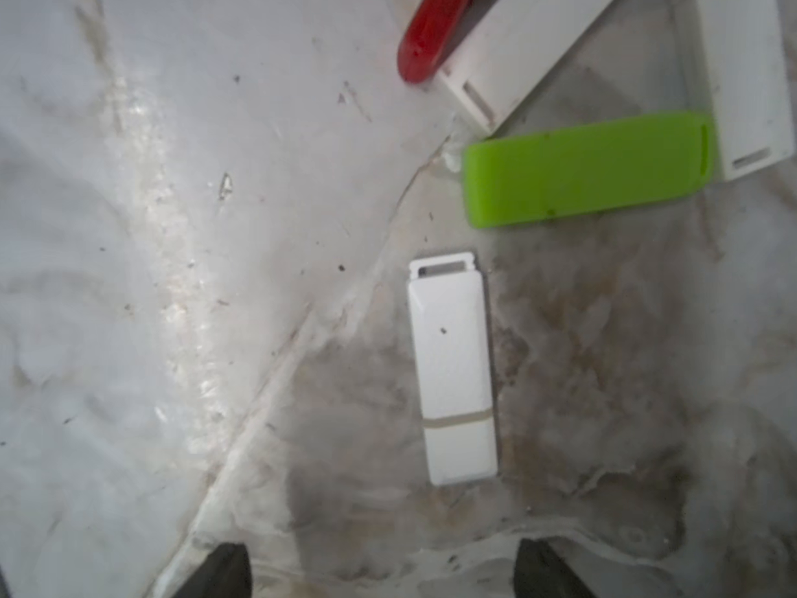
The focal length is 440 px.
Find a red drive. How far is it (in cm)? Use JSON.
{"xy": [441, 18], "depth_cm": 8.3}
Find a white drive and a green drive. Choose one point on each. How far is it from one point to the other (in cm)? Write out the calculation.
White drive: at (451, 374), depth ~ 11.2 cm
Green drive: at (587, 168), depth ~ 9.9 cm
Difference in the image plane ~ 5.4 cm
Depth difference = 11.2 - 9.9 = 1.3 cm
Total distance = sqrt(difference in the image plane**2 + depth difference**2) = sqrt(5.4**2 + 1.3**2) = 5.6 cm
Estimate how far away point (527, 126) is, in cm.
10.5
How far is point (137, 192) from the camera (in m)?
0.10
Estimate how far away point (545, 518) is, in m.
0.13
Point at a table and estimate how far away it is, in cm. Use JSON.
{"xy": [41, 233], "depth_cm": 10.2}
